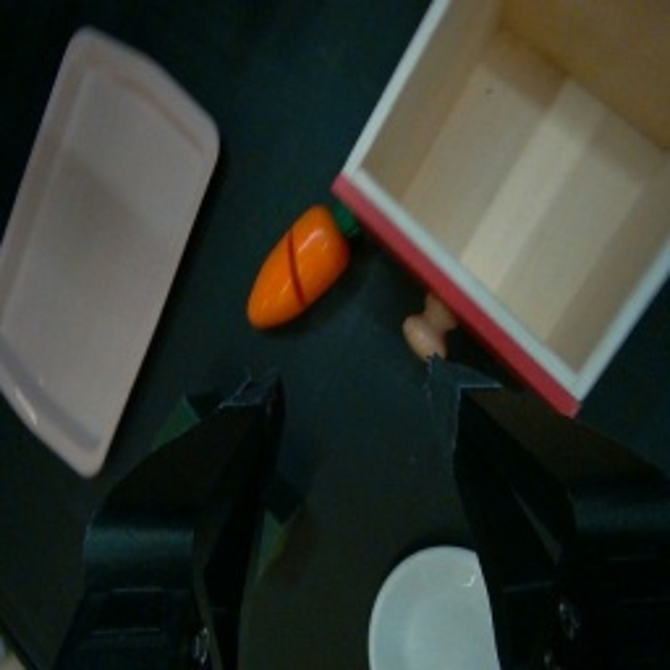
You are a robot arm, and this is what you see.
- point (495, 592) to the pink slab seen at (108, 249) straight line: 31.4 centimeters
